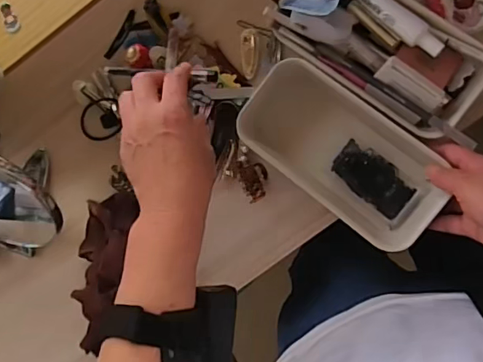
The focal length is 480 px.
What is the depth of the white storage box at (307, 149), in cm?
47.1
